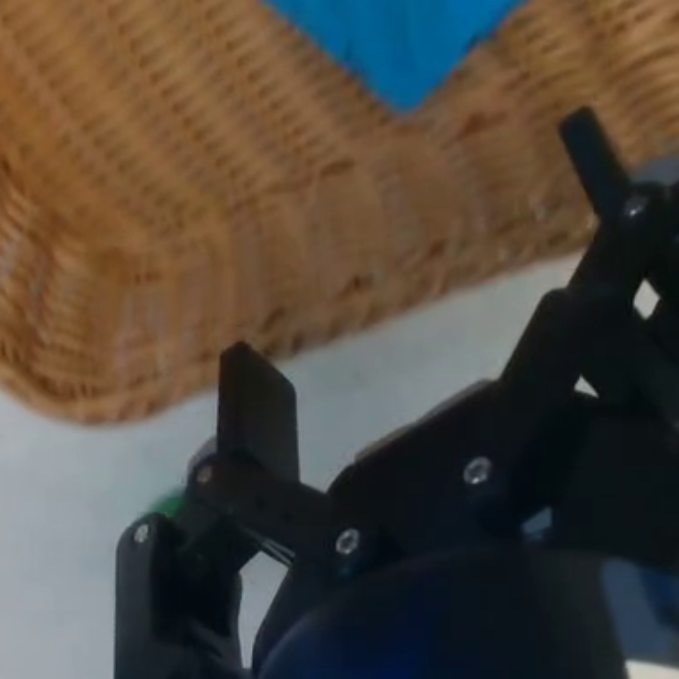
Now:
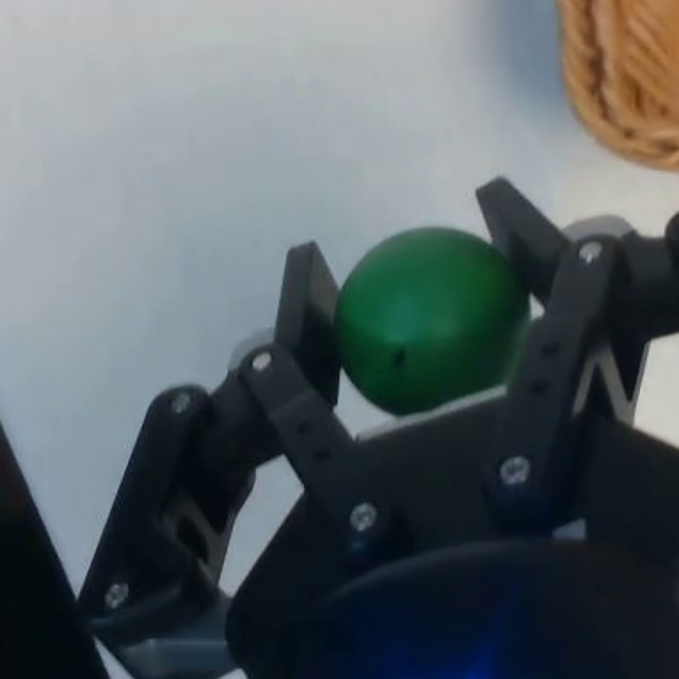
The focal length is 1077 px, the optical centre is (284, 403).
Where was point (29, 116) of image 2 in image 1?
out of view
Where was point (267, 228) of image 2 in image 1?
out of view
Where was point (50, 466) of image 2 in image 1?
out of view
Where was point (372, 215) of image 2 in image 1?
[37, 465]
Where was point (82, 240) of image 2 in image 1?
out of view
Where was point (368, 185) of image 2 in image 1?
[19, 446]
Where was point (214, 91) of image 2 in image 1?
out of view
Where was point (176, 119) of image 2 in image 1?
out of view
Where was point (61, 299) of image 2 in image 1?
out of view
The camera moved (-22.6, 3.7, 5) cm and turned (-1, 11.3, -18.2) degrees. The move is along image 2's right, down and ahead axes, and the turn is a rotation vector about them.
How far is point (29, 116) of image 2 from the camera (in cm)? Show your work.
Same point in image 1: out of view, so can't triangulate
Estimated depth ≈ 38.6 cm
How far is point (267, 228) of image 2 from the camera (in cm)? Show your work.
Same point in image 1: out of view, so can't triangulate
Estimated depth ≈ 39.6 cm
